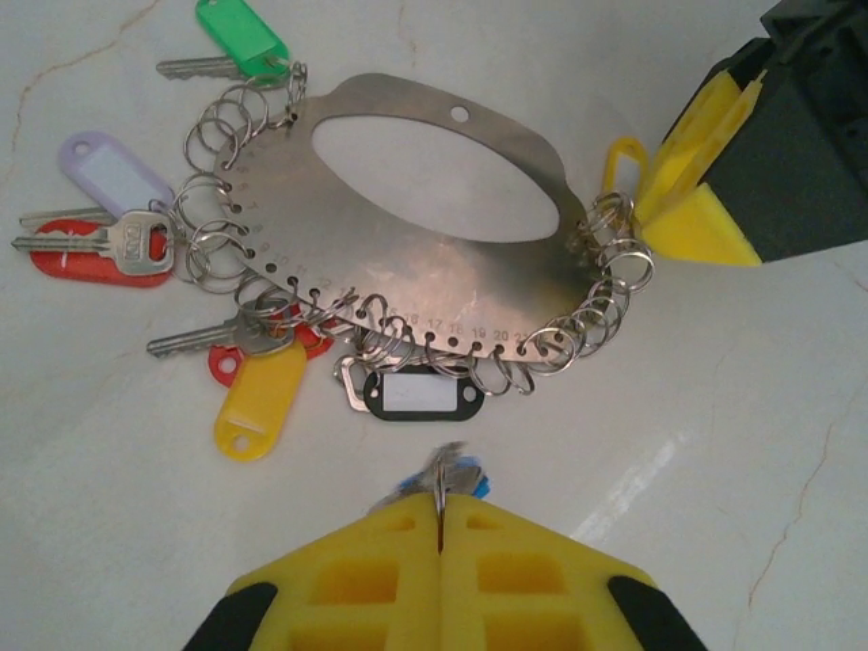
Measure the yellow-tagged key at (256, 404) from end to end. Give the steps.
Real size ≈ 4.1 cm
Endpoints: (234, 459), (280, 350)
Size in pixels = sqrt((280 - 234)^2 + (459 - 350)^2) = 118 px
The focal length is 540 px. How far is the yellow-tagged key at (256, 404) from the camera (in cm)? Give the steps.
Distance from the camera = focal length * real size / size in pixels = 540 * 4.1 / 118 = 18.8 cm
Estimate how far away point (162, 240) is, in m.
0.196
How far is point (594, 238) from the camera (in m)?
0.239
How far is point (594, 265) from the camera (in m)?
0.236
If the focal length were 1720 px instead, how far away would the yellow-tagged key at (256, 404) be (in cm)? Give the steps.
Distance from the camera = focal length * real size / size in pixels = 1720 * 4.1 / 118 = 59.8 cm
